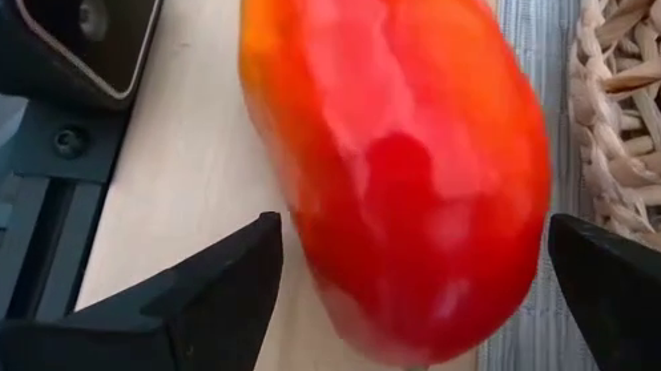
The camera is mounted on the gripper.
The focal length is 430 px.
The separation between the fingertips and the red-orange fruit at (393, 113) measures 41 mm.
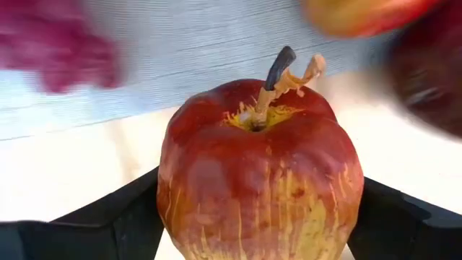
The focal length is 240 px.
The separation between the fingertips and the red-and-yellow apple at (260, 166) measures 47 mm.
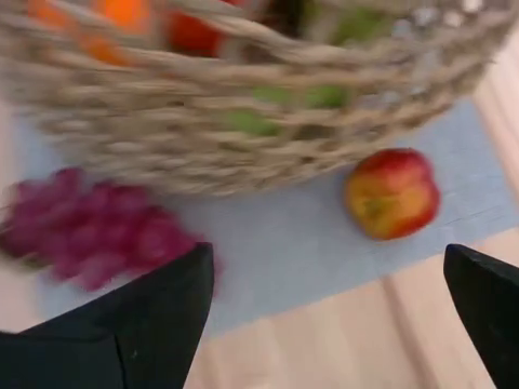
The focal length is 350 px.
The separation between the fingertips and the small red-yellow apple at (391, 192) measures 128 mm.
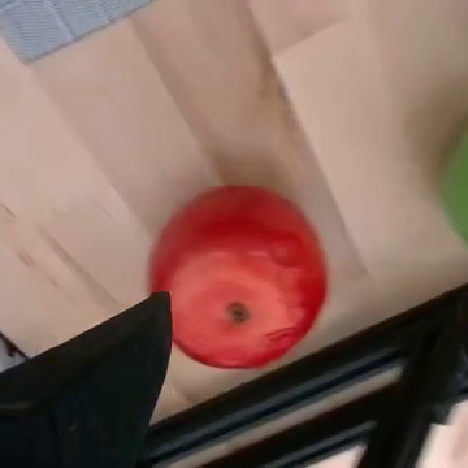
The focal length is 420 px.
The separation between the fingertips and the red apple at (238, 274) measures 64 mm.
